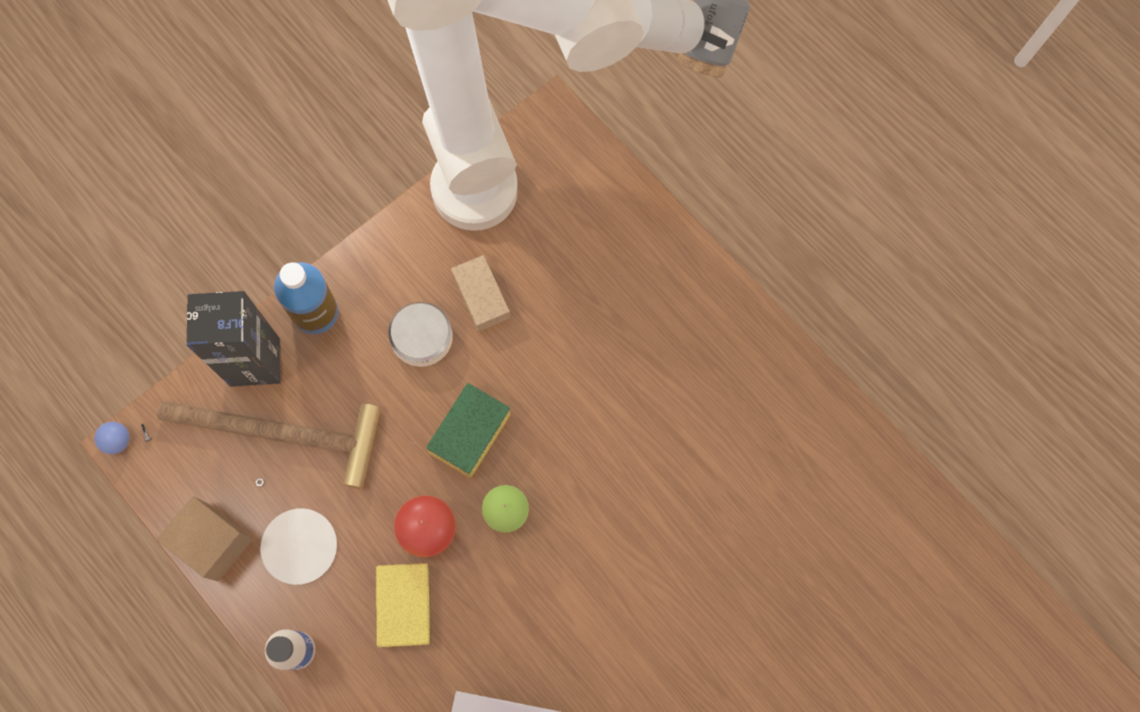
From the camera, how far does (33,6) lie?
93.87 inches

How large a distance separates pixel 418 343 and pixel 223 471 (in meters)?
0.308

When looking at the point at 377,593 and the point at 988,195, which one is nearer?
the point at 377,593

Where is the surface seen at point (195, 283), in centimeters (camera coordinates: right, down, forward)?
(-74.2, -14.4, 223.3)

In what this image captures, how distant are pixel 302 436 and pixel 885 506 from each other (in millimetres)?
785

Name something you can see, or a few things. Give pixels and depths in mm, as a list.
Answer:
- bottle (289, 650): 1337 mm
- ball (111, 438): 1464 mm

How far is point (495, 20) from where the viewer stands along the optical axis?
2.413 metres

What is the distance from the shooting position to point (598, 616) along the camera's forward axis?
1465mm

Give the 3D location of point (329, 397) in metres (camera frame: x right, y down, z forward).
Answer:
(-0.326, 0.056, 1.531)

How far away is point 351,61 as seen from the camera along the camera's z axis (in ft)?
7.792

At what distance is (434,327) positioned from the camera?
152.5cm

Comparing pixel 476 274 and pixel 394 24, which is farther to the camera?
pixel 394 24

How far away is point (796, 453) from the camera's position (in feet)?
5.026

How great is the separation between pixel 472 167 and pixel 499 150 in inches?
1.60

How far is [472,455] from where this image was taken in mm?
1477

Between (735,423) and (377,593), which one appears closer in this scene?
(377,593)

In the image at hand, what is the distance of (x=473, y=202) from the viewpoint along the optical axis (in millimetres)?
1567

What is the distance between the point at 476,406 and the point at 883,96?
53.15 inches
